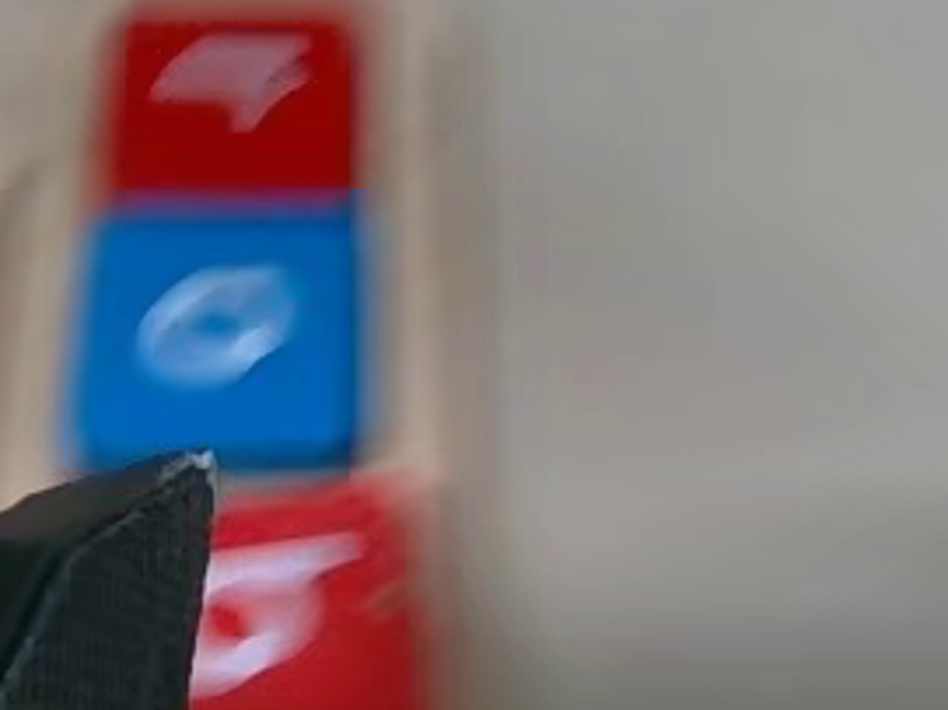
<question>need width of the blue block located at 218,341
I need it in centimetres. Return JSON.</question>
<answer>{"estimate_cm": 3.0}</answer>
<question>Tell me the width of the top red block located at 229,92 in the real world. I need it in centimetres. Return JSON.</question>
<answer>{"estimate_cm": 2.9}</answer>
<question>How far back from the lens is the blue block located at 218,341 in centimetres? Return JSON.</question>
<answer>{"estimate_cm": 14.9}</answer>
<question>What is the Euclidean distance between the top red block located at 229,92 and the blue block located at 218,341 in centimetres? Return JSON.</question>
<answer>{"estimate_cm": 3.4}</answer>
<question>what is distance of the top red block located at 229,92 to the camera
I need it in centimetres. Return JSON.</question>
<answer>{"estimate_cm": 16.5}</answer>
